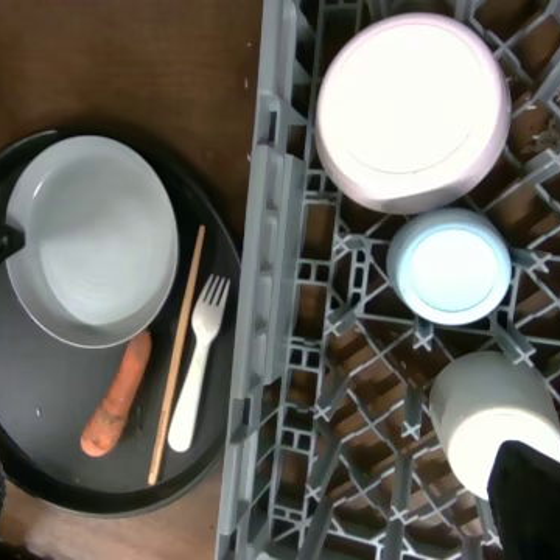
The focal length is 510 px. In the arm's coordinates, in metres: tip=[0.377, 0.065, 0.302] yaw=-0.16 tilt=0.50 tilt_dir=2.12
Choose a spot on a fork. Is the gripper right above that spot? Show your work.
Fork: pixel (207, 313)
Where the gripper would land: (375, 305)
Offset right in the image ≈ -0.136 m
Offset up in the image ≈ -0.013 m
Image right, in the arm's axes = (cos(yaw), sin(yaw)) = (cos(-0.16), sin(-0.16)) = (0.987, -0.159)
Image up, in the arm's axes = (-sin(yaw), cos(yaw)) = (0.159, 0.987)
Move = offset right × image right + offset up × image up = -0.136 × (0.987, -0.159) + (-0.013) × (0.159, 0.987) = (-0.136, 0.009) m
Goal = tip + move = (0.377, 0.065) + (-0.136, 0.009) = (0.241, 0.074) m
Distance to move = √((-0.136)² + 0.009²) = 0.136 m
Lined up (within 0.02 m)? 0.136 ≥ 0.02, so no
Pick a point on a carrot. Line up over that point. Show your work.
Carrot: pixel (105, 430)
Where the gripper would land: (375, 305)
Offset right in the image ≈ -0.228 m
Offset up in the image ≈ -0.120 m
Image right, in the arm's axes = (cos(yaw), sin(yaw)) = (cos(-0.16), sin(-0.16)) = (0.987, -0.159)
Image up, in the arm's axes = (-sin(yaw), cos(yaw)) = (0.159, 0.987)
Move = offset right × image right + offset up × image up = -0.228 × (0.987, -0.159) + (-0.120) × (0.159, 0.987) = (-0.244, -0.082) m
Goal = tip + move = (0.377, 0.065) + (-0.244, -0.082) = (0.133, -0.017) m
Distance to move = √((-0.244)² + (-0.082)²) = 0.257 m
Lined up before moving (within 0.02 m)? 0.257 ≥ 0.02, so no
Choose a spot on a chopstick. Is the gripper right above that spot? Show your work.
Chopstick: pixel (198, 254)
Where the gripper would land: (375, 305)
Offset right in the image ≈ -0.147 m
Offset up in the image ≈ 0.036 m
Image right, in the arm's axes = (cos(yaw), sin(yaw)) = (cos(-0.16), sin(-0.16)) = (0.987, -0.159)
Image up, in the arm's axes = (-sin(yaw), cos(yaw)) = (0.159, 0.987)
Move = offset right × image right + offset up × image up = -0.147 × (0.987, -0.159) + 0.036 × (0.159, 0.987) = (-0.139, 0.059) m
Goal = tip + move = (0.377, 0.065) + (-0.139, 0.059) = (0.238, 0.124) m
Distance to move = √((-0.139)² + 0.059²) = 0.151 m
Lined up (within 0.02 m)? 0.151 ≥ 0.02, so no
